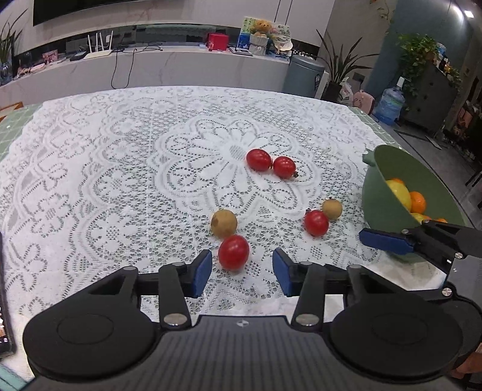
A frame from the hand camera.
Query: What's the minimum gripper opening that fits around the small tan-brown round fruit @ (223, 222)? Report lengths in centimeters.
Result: 2.6 centimeters
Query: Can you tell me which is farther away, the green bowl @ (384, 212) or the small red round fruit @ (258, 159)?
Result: the small red round fruit
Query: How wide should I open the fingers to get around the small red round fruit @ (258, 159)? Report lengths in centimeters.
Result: 3.6 centimeters
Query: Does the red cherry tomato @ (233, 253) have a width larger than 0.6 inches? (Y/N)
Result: Y
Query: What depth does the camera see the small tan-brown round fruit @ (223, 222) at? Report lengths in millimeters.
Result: 218 millimeters
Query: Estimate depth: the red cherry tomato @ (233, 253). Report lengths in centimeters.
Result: 19.3 centimeters
